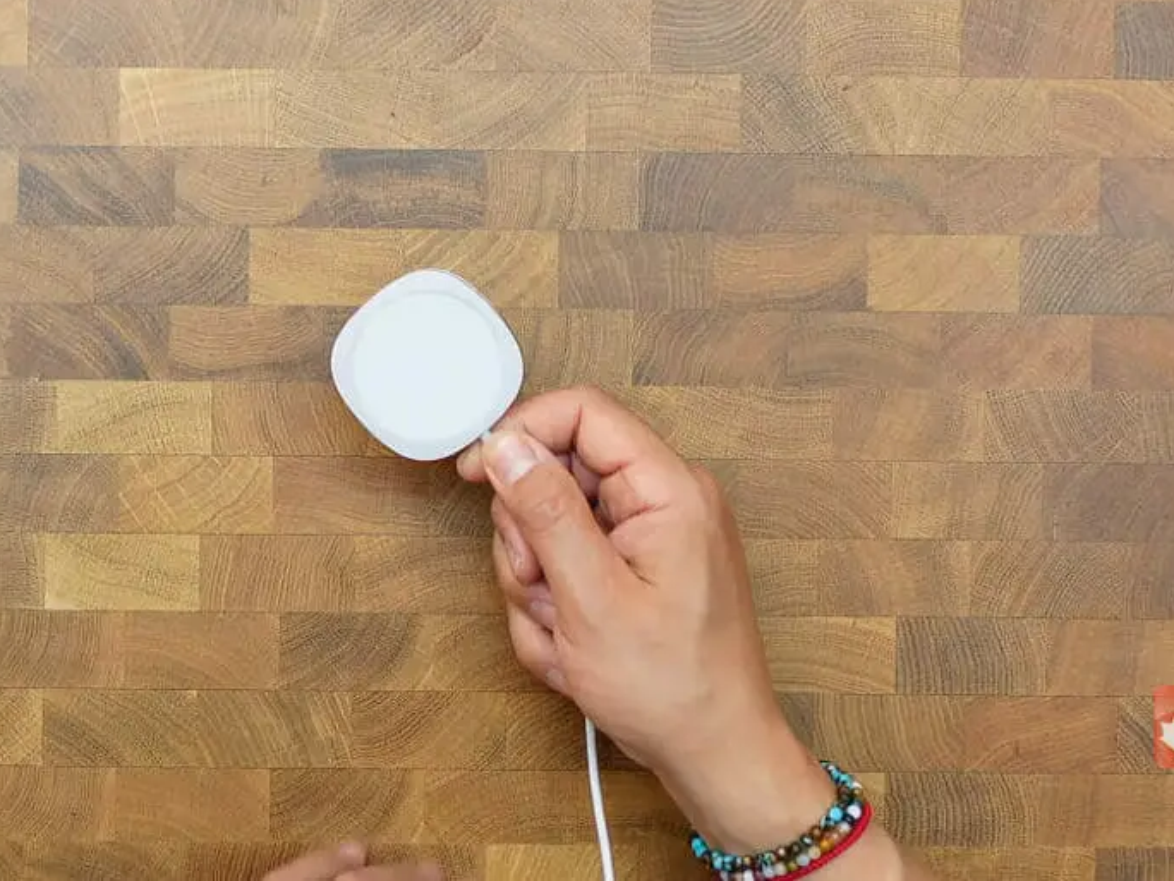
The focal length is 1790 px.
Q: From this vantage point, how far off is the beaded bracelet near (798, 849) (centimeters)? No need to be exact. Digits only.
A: 60
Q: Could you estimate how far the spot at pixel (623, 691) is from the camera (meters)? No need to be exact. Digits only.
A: 0.59
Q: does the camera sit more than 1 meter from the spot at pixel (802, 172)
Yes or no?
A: No
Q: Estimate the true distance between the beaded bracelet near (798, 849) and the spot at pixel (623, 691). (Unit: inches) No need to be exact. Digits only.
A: 3
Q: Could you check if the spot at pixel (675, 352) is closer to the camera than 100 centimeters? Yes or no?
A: Yes
